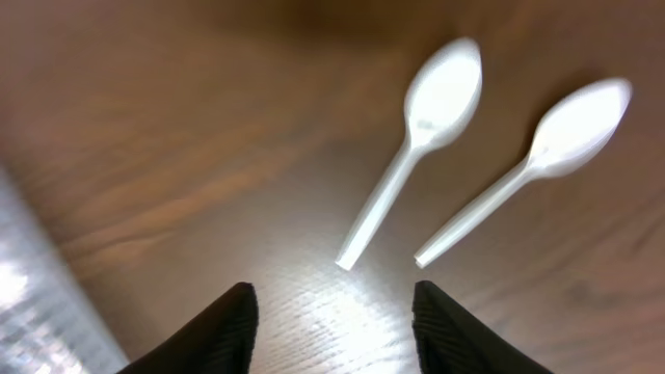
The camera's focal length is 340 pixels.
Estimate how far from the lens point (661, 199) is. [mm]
About 237 millimeters.

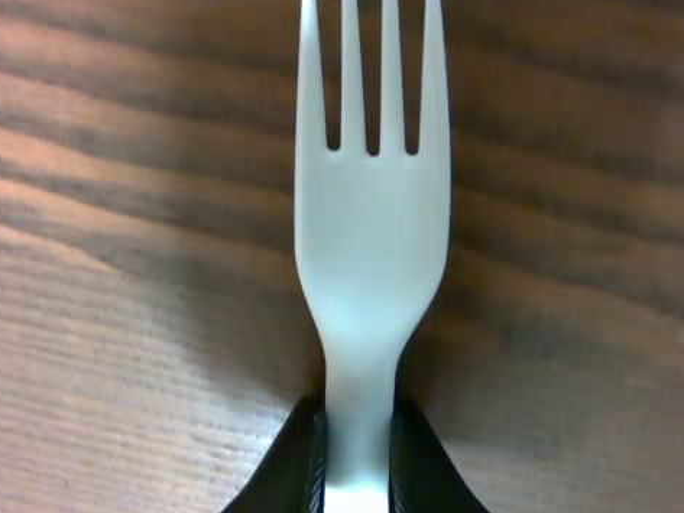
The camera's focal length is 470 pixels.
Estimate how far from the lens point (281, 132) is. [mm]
About 80 millimeters.

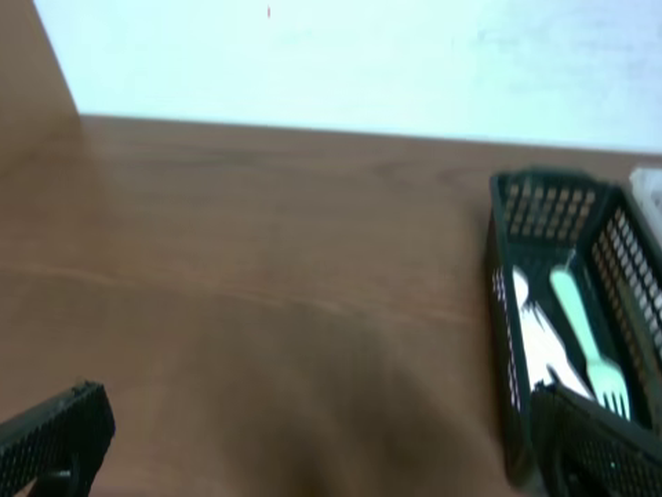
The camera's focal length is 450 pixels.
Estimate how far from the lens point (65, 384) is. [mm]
About 370 millimeters.

